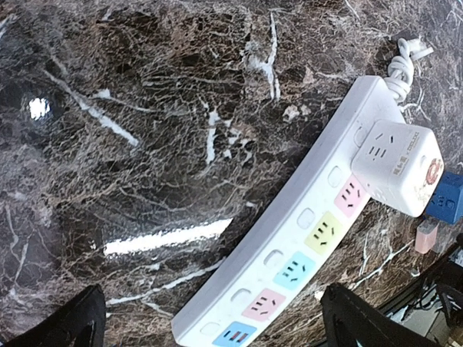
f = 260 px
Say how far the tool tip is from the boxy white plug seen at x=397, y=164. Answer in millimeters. That's about 155 millimeters.
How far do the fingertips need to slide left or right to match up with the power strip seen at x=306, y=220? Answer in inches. About 2.9 inches right.
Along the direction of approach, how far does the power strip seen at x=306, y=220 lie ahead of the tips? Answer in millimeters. Close to 101 millimeters.
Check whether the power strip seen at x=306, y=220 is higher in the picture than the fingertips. Yes.
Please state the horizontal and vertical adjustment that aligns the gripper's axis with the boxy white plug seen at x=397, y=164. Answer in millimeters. The gripper should go 131 millimeters right and 23 millimeters up.
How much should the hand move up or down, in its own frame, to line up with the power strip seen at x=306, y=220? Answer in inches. In the gripper's own frame, the vertical correction needed to align with the power strip seen at x=306, y=220 is 1.4 inches down.
